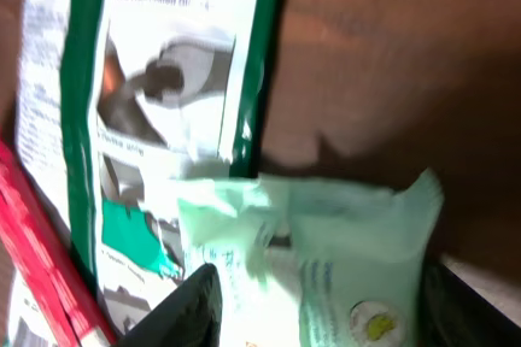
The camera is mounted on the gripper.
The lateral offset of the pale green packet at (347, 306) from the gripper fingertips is 0.4 inches right.
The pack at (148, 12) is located 3.9 inches from the end effector's fingertips.
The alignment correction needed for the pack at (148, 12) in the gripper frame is 2.0 inches left and 2.3 inches up.
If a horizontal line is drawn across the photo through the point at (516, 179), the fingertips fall below it.
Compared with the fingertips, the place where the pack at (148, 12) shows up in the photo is higher.
